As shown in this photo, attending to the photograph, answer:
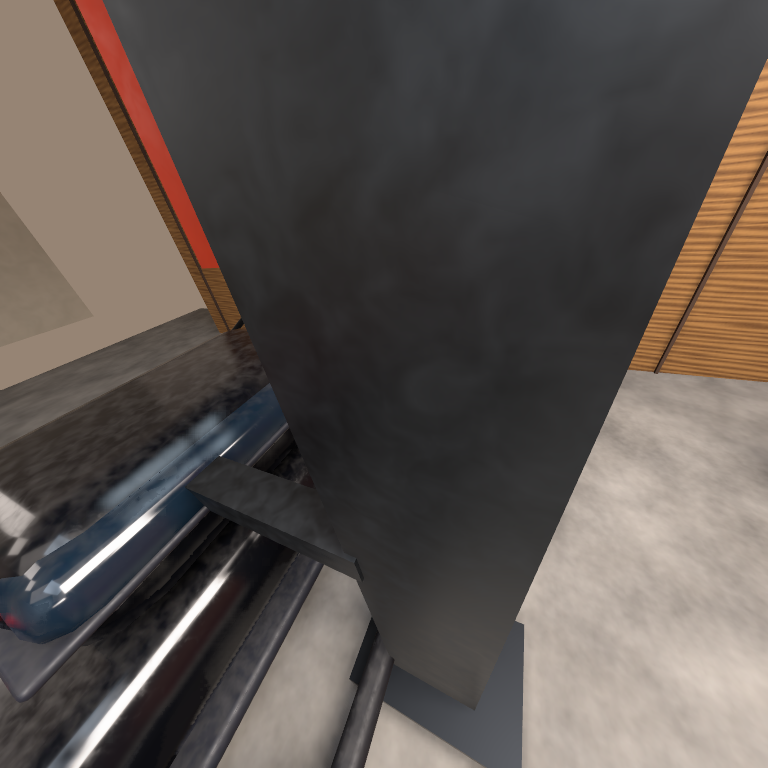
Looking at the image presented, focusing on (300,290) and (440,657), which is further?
(440,657)

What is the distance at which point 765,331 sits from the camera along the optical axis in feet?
6.930

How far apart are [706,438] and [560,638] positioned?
5.915 ft

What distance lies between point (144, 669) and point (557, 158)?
4.436ft

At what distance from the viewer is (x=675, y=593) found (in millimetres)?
1265

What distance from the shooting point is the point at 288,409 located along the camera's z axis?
354 mm

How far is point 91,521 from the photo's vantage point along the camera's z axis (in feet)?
2.225

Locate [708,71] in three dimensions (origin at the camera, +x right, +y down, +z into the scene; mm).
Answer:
(123, -118, 104)

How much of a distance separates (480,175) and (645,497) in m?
2.261

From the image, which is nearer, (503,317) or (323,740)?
(503,317)

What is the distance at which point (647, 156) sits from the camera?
0.397 feet

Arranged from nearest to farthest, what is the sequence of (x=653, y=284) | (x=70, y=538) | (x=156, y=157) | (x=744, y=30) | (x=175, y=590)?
(x=744, y=30) < (x=653, y=284) < (x=156, y=157) < (x=70, y=538) < (x=175, y=590)

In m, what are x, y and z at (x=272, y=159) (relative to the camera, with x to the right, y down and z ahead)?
(-0.075, -0.152, 0.185)

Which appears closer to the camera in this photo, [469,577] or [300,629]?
[469,577]

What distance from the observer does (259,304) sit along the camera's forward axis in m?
0.267

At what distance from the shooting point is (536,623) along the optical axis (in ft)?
4.067

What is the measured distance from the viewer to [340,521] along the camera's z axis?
0.498 m

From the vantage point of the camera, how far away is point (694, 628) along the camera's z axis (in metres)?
1.165

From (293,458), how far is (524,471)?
49.25 inches

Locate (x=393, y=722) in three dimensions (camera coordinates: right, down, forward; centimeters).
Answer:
(3.7, 130.6, 105.8)

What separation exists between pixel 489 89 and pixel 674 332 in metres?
3.283

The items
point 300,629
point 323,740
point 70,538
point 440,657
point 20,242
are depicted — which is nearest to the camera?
point 70,538

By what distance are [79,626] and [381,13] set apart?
108.7cm
